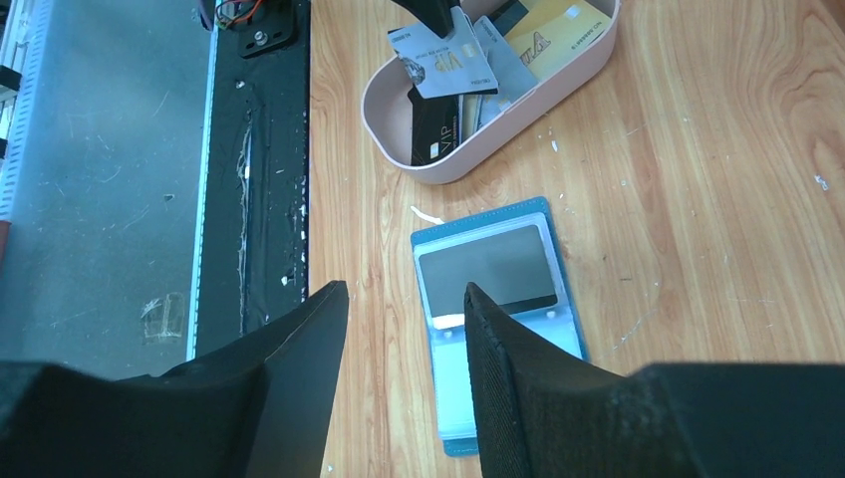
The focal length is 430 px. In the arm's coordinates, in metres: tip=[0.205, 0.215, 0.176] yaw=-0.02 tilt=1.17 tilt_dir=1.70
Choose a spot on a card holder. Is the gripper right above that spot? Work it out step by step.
Card holder: at (386, 105)
Where the gripper would land: (488, 325)
Offset right in the picture ≈ -0.074 m
Offset up in the picture ≈ 0.178 m
Picture right, in the arm's axes = (cos(yaw), sin(yaw)) = (cos(-0.02), sin(-0.02)) = (1.000, -0.020)
Picture up, in the arm's axes = (-sin(yaw), cos(yaw)) = (0.020, 1.000)
Move = offset right * picture right + offset up * picture up = -0.074 * (1.000, -0.020) + 0.178 * (0.020, 1.000) = (-0.070, 0.179) m
Goal = tip + move = (0.205, 0.215) + (-0.070, 0.179) = (0.135, 0.394) m
Distance to move = sqrt((-0.070)^2 + 0.179^2) = 0.192 m
Lined up (within 0.02 m)? 0.192 >= 0.02, so no
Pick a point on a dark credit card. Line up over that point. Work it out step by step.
Dark credit card: at (435, 128)
Where the gripper would land: (488, 325)
Offset right in the picture ≈ -0.028 m
Offset up in the picture ≈ 0.141 m
Picture right, in the arm's axes = (cos(yaw), sin(yaw)) = (cos(-0.02), sin(-0.02)) = (1.000, -0.020)
Picture up, in the arm's axes = (-sin(yaw), cos(yaw)) = (0.020, 1.000)
Move = offset right * picture right + offset up * picture up = -0.028 * (1.000, -0.020) + 0.141 * (0.020, 1.000) = (-0.025, 0.142) m
Goal = tip + move = (0.205, 0.215) + (-0.025, 0.142) = (0.180, 0.357) m
Distance to move = sqrt((-0.025)^2 + 0.142^2) = 0.144 m
Lined up before the move (within 0.02 m)? 0.144 >= 0.02, so no
